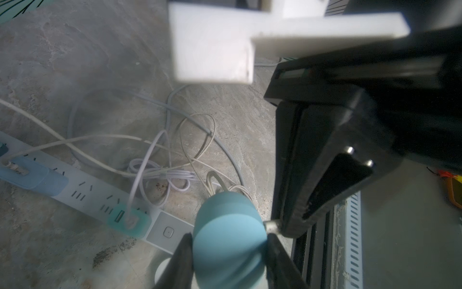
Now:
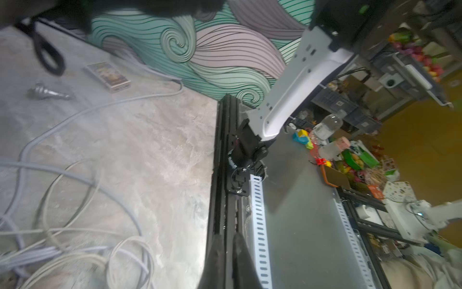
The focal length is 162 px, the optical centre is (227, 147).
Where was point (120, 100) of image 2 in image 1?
hidden
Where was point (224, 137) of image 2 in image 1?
hidden
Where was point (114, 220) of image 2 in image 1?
[223, 167]
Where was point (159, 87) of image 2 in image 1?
[260, 57]
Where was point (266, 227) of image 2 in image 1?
[361, 224]
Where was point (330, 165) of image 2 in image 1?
[460, 181]
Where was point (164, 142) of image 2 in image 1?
[263, 111]
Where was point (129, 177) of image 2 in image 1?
[234, 135]
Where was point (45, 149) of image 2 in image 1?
[180, 99]
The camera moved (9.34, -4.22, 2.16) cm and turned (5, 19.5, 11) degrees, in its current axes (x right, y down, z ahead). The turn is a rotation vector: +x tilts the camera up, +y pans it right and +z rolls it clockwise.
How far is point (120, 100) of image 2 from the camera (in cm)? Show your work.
Same point in image 1: hidden, so can't triangulate
Estimated depth ≈ 42.1 cm
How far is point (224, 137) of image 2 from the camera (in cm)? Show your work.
Same point in image 1: hidden, so can't triangulate
Estimated depth ≈ 51.7 cm
